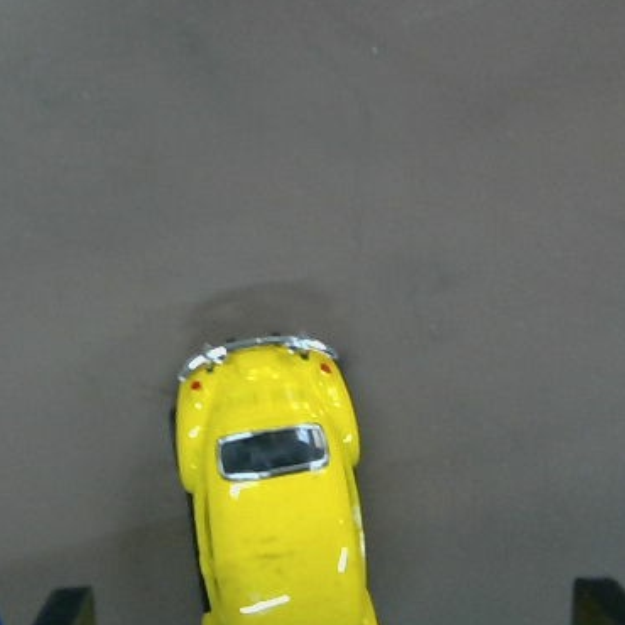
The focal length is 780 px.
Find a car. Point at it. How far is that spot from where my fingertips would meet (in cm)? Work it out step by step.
Where the fingertips would meet: pixel (329, 605), depth ~ 16.0 cm
Car: pixel (264, 419), depth ~ 18.3 cm
Ahead = object depth - fingertip depth = 18.3 - 16.0 = 2.3 cm
Right of the fingertips ~ -1.4 cm
Down from the fingertips ~ -3.5 cm
Straight-line distance = sqrt(ahead**2 + right**2 + down**2) = sqrt(2.3**2 + (-1.4)**2 + (-3.5)**2) = 4.4 cm
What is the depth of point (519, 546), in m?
0.228
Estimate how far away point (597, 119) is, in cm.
20.7
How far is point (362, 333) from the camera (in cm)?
21.2
